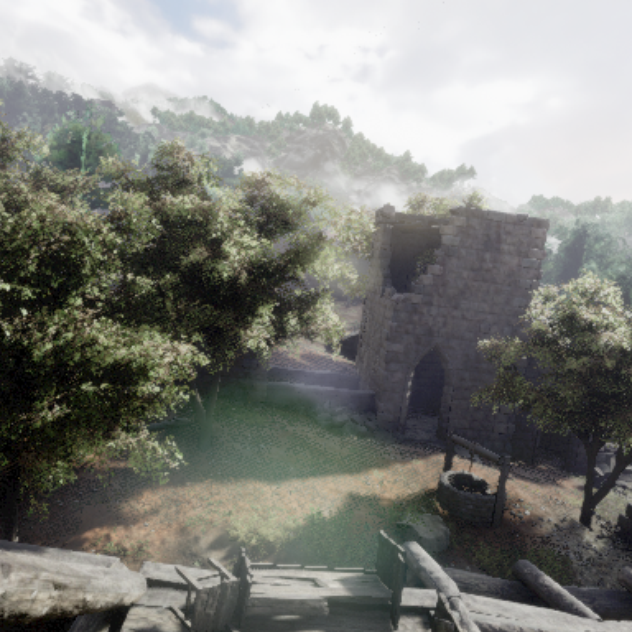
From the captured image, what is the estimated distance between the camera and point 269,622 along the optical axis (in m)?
6.90

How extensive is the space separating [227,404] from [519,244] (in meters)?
13.4

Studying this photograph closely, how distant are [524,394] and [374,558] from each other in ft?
20.7

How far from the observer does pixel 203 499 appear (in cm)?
1345

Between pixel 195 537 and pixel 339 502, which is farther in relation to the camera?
pixel 339 502

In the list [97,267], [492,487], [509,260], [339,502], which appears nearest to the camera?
[97,267]

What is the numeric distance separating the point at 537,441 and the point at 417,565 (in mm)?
16739

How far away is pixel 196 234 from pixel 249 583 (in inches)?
317

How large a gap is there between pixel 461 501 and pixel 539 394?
3908mm

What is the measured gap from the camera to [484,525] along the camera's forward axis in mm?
14974

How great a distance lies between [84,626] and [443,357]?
57.6ft

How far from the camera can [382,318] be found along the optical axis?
2290cm

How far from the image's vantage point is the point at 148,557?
11.6 metres

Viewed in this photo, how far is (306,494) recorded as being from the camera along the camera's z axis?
14.3 m

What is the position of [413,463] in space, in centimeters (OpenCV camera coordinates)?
(338, 506, 1794)

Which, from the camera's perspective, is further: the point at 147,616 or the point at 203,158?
the point at 203,158

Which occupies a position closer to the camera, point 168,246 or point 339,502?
point 168,246

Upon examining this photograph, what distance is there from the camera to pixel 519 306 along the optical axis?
71.4ft

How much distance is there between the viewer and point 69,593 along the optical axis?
410 cm

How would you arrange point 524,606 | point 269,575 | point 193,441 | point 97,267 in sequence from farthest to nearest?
point 193,441 > point 97,267 > point 524,606 > point 269,575

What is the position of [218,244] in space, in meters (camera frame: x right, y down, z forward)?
(-2.29, -1.68, 12.52)

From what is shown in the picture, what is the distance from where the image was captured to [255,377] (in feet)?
68.8

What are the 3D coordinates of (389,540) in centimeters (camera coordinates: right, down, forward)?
(109, 332, 774)
